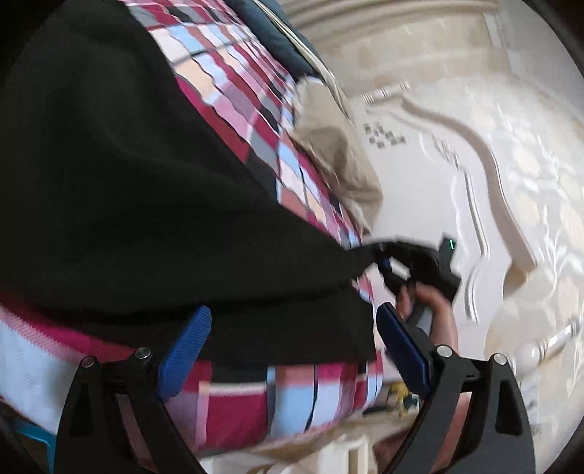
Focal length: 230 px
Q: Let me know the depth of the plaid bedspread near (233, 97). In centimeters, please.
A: 25.3
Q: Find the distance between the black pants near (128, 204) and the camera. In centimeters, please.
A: 9.3
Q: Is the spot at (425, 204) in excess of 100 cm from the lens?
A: No.
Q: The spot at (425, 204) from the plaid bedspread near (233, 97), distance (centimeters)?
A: 61.9
